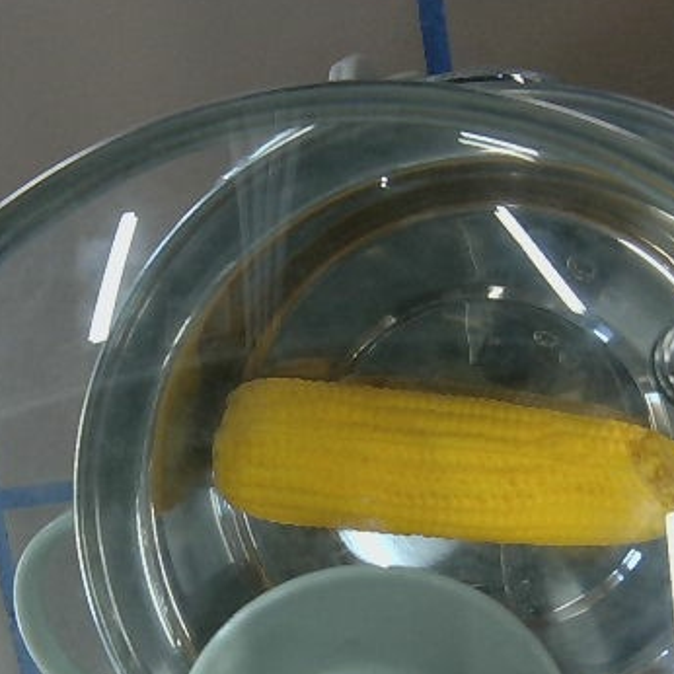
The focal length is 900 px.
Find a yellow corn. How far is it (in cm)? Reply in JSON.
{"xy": [326, 454], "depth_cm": 25.3}
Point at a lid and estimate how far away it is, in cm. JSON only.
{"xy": [560, 265], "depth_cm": 23.7}
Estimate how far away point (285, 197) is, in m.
0.221
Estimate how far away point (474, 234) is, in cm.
23.9
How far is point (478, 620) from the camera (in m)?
0.155
